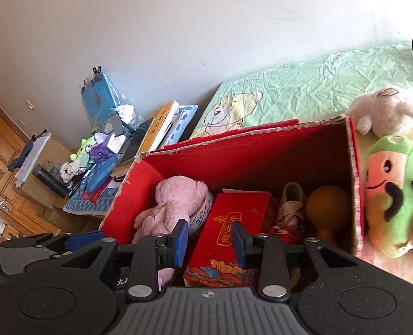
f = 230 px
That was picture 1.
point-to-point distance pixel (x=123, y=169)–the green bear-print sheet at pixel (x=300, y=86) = 20 inches.
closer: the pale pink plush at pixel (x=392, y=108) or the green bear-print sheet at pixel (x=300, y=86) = The pale pink plush.
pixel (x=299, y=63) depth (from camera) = 21 inches.
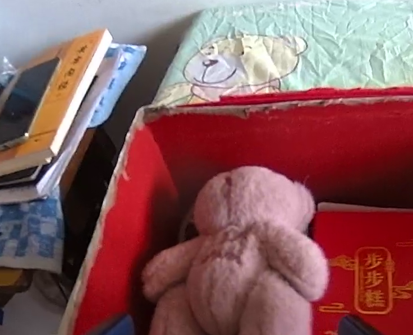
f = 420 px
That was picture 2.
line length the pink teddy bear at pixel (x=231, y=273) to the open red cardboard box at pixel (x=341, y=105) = 4 inches.
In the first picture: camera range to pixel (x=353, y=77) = 15 inches.
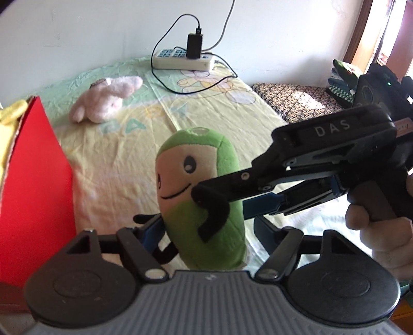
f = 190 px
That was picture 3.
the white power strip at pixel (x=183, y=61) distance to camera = 17 inches.
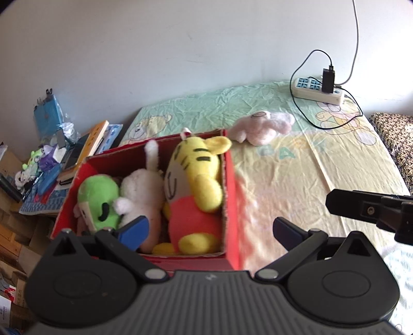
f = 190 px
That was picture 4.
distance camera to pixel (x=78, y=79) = 23 inches.
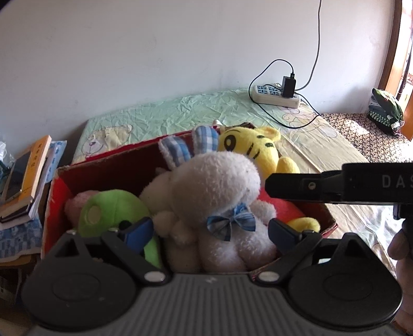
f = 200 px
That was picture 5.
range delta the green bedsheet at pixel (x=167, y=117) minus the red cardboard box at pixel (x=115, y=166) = 12 inches.
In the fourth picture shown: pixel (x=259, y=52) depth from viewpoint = 21 inches.
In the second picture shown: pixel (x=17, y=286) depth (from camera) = 15 inches.
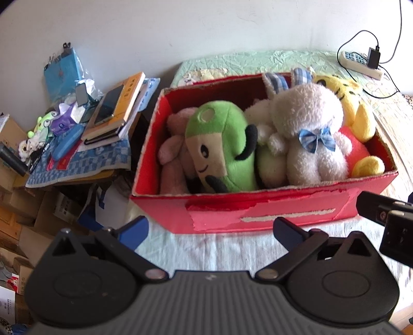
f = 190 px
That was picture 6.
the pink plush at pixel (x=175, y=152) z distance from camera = 9 inches.
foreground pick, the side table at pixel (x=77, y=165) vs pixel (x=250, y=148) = Pixel (x=250, y=148).
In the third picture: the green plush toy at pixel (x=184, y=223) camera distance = 5 inches.
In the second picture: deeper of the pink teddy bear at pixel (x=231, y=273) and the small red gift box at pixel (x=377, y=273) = The small red gift box.
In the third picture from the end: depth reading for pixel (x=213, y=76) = 24 inches.
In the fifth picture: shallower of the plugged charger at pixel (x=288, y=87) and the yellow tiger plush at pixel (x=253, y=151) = The yellow tiger plush.
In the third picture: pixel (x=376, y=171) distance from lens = 4 inches.
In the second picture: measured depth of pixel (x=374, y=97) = 9 inches.
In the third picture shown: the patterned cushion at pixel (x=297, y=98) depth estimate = 28 inches.
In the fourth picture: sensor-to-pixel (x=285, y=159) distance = 15 inches.
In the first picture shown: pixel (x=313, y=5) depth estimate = 16 inches.
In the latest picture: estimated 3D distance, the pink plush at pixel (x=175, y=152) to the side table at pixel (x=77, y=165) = 16 inches.
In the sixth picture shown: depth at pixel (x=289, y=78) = 10 inches.
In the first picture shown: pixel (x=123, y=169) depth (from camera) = 24 inches.
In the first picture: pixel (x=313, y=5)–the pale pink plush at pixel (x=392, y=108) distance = 14 inches.
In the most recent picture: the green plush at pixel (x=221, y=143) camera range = 7 inches.
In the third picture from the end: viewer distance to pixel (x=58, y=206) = 19 inches.
